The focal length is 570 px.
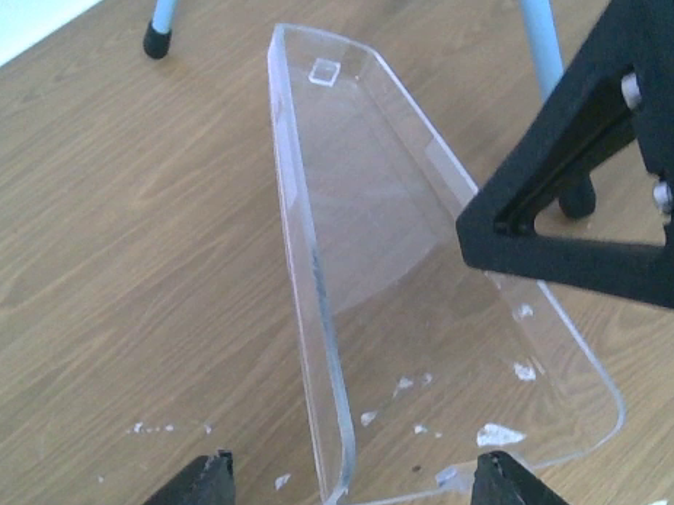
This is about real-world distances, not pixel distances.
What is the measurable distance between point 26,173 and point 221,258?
0.593 feet

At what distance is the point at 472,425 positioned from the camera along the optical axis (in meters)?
0.268

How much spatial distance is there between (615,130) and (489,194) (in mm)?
33

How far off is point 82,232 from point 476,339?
0.858 ft

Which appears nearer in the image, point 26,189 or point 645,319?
point 645,319

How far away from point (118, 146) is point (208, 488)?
37.9 centimetres

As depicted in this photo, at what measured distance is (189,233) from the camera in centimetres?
36.2

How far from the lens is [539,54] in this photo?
0.283m

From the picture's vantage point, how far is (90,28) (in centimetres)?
50.2

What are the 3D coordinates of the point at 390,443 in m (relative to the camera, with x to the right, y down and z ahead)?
(0.026, 0.092, 0.271)

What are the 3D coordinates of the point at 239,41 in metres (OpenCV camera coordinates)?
(-0.076, -0.165, 0.457)

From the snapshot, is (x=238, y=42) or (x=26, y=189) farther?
(x=238, y=42)

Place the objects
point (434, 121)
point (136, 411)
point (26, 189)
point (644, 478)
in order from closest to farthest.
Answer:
point (644, 478), point (136, 411), point (434, 121), point (26, 189)

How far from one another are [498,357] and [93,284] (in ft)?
0.801

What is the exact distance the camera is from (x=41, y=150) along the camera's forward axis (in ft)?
1.409

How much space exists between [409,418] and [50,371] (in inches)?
8.16

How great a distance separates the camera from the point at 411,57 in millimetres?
413

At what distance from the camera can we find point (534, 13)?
0.275 metres

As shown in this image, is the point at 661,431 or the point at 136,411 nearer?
the point at 661,431

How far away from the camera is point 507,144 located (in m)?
0.355

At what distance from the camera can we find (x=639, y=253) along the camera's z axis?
0.104 metres

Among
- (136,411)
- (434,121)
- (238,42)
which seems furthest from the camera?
(238,42)

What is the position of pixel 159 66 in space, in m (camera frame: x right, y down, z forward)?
(-0.139, -0.146, 0.458)
